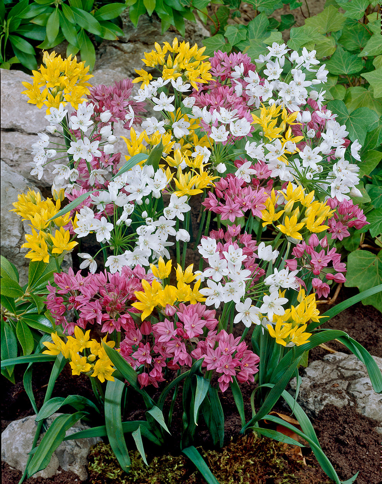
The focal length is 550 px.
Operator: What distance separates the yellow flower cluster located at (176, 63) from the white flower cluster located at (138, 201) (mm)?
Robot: 168 millimeters.
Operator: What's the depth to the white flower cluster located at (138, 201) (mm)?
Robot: 496 millimeters.
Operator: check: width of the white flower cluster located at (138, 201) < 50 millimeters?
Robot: No.
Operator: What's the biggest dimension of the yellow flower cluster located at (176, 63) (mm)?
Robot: 79 millimeters.
